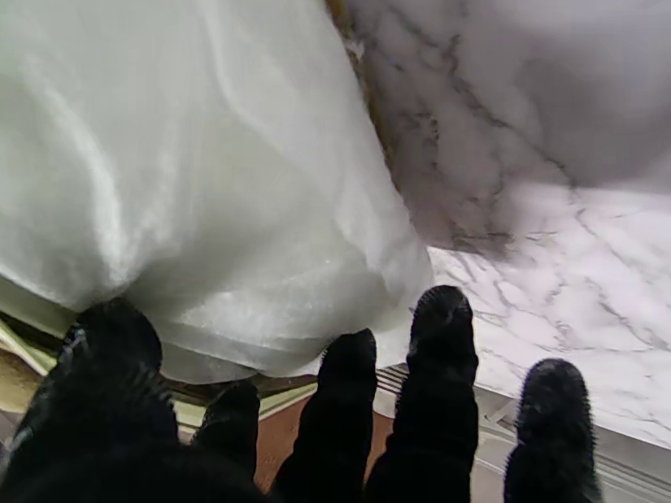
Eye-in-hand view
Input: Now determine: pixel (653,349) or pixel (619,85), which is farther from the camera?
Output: Pixel (653,349).
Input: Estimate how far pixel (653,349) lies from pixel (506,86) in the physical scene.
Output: 0.187 m.
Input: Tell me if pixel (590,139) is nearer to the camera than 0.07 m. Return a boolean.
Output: False
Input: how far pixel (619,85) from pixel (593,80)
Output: 0.006 m.
